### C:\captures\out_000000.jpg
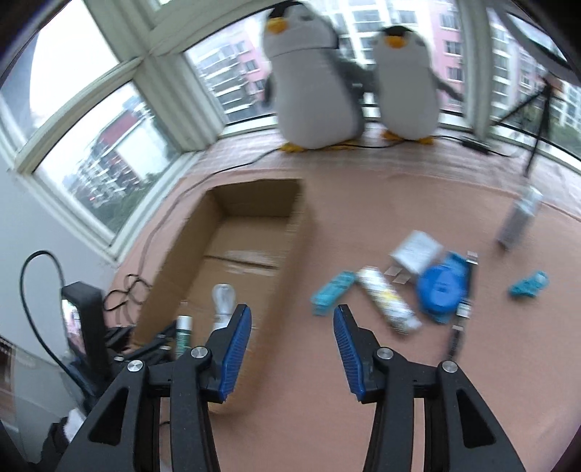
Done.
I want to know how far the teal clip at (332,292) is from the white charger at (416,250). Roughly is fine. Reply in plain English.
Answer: Going straight from the teal clip at (332,292) to the white charger at (416,250) covers 0.10 m.
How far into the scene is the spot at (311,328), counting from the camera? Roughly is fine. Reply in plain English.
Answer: The range from the camera to the spot at (311,328) is 0.22 m.
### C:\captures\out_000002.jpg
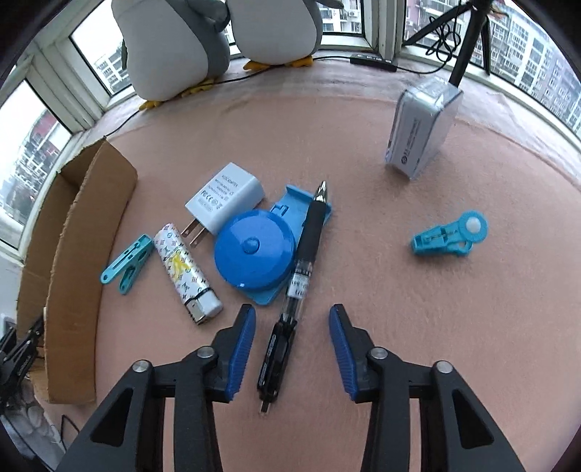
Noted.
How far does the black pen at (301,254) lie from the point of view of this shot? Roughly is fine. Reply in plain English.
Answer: The scene depth at the black pen at (301,254) is 0.13 m.
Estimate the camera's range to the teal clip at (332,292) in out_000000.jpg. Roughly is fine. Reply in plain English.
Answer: Relative to the camera, the teal clip at (332,292) in out_000000.jpg sits at a depth of 0.22 m.
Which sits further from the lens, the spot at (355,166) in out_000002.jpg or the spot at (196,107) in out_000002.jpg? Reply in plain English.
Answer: Of the spot at (196,107) in out_000002.jpg and the spot at (355,166) in out_000002.jpg, the more remote from the camera is the spot at (196,107) in out_000002.jpg.
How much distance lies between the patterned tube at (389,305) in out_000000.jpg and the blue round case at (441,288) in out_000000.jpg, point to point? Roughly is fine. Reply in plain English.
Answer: In the real scene, the patterned tube at (389,305) in out_000000.jpg and the blue round case at (441,288) in out_000000.jpg are separated by 0.06 m, point to point.
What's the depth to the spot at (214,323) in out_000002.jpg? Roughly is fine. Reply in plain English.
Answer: From where the picture was taken, the spot at (214,323) in out_000002.jpg is about 0.13 m away.
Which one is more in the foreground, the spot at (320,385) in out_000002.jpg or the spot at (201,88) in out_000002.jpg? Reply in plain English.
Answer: Of the spot at (201,88) in out_000002.jpg and the spot at (320,385) in out_000002.jpg, the one nearer the lens is the spot at (320,385) in out_000002.jpg.
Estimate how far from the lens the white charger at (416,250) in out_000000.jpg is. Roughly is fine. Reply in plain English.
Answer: The depth of the white charger at (416,250) in out_000000.jpg is 0.21 m.
